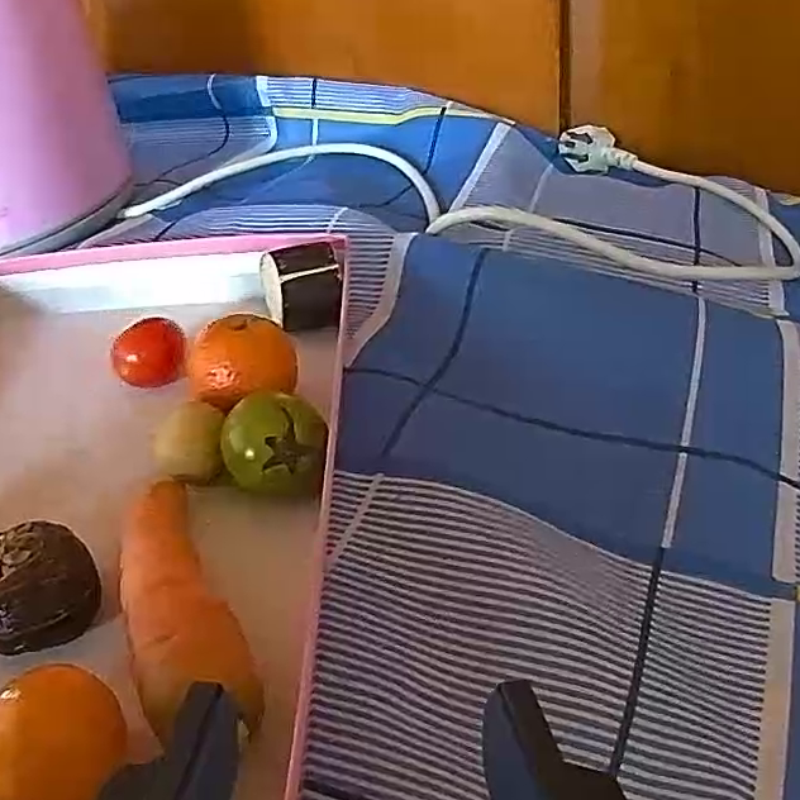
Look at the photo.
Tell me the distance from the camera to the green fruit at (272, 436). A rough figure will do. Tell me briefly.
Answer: 9 in, roughly.
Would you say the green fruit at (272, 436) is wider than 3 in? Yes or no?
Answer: No.
